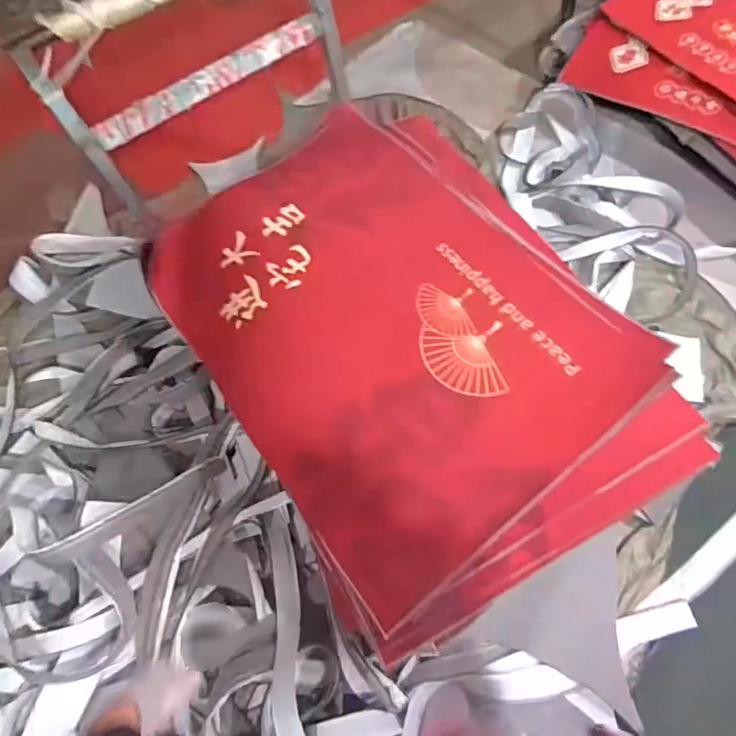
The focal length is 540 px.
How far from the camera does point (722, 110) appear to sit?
159.6cm

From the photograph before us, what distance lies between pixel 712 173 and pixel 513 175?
0.672 meters

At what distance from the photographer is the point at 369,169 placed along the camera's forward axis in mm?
1555

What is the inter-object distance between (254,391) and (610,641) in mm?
1003

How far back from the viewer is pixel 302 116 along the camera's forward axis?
2.238 meters

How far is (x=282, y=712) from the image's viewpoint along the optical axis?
43.05 inches

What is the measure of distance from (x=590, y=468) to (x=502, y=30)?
2.170 meters

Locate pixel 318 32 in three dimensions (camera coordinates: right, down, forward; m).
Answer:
(-0.121, -0.863, 1.404)

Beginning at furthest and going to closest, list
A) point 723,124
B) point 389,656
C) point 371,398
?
point 723,124 > point 371,398 > point 389,656

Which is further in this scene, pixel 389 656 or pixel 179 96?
pixel 179 96

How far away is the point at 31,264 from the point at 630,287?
1907 mm

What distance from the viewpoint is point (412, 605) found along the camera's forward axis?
1044 mm

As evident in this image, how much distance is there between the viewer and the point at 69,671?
1277mm

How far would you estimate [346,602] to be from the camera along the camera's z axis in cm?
112.0

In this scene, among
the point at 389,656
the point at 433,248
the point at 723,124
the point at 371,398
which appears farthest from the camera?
the point at 723,124

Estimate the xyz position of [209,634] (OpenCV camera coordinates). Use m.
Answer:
(-0.344, 0.589, 1.229)

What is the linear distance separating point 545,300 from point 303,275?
2.021 feet

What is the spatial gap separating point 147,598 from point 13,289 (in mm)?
1158

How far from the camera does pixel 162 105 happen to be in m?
1.295

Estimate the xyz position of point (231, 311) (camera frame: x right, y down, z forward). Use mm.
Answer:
(-332, -139, 1376)

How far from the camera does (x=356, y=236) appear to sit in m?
1.559

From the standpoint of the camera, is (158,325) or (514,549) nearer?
(514,549)

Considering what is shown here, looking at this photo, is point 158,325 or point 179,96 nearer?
point 179,96
